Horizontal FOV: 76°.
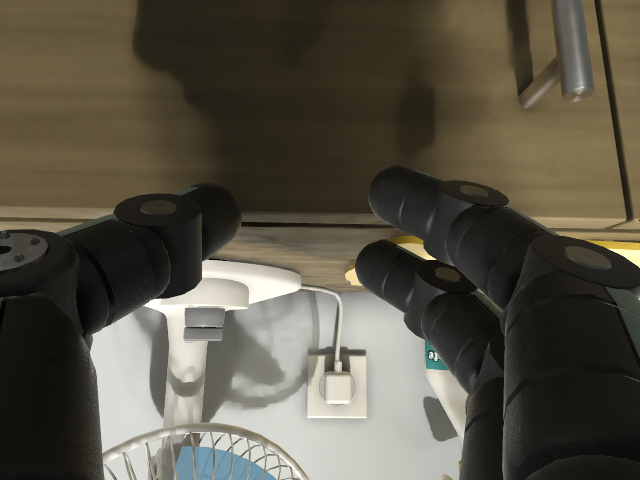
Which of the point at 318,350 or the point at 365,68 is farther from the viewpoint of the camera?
the point at 318,350

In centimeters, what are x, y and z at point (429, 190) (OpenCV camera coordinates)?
(3.4, -1.6, 13.0)

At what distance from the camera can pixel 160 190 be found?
0.656 feet

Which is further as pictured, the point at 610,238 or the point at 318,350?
the point at 318,350

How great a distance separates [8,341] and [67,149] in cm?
16.6

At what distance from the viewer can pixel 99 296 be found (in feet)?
0.316

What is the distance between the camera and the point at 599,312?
0.070 metres

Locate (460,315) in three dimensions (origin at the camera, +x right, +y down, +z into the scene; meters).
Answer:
(0.042, 0.022, 0.123)

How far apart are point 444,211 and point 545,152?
122mm

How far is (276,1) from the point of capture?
0.736ft

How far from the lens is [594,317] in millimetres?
69

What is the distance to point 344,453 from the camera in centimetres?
56.2

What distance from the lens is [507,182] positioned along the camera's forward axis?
207 millimetres

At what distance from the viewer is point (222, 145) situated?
0.675 feet

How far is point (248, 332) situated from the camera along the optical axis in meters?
0.591

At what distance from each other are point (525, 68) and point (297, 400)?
1.622 feet

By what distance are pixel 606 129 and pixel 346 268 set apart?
201 mm

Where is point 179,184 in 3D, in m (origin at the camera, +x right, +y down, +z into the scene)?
(-0.068, -0.027, 0.201)

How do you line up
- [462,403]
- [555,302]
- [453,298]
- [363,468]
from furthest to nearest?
[363,468] > [462,403] > [453,298] > [555,302]

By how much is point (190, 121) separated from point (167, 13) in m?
0.065

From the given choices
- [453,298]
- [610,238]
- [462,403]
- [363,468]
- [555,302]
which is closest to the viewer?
[555,302]

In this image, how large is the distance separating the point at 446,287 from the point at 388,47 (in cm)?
14.7
